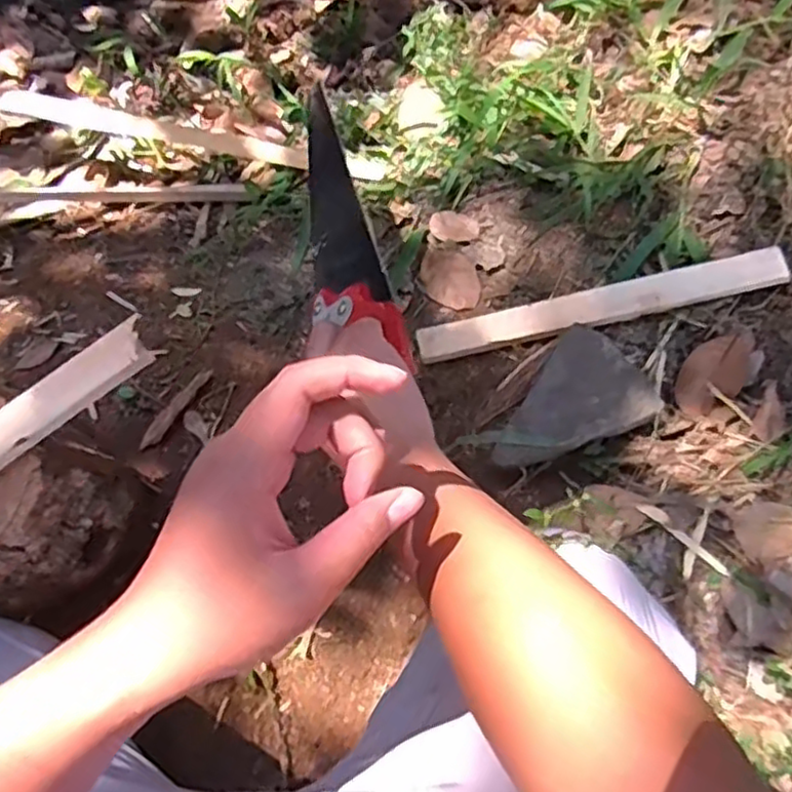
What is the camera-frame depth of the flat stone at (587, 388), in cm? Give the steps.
Opposite edges: (592, 328), (504, 468)
Physical size across the line of sight ≈ 16.7 cm
Size in pixels = √((592 − 504)² + (468 − 328)²) = 165 px
Focal length ≈ 710 px
Depth = focal length × physical size ÷ size in pixels = 710 × 16.7 ÷ 165 = 71.9 cm
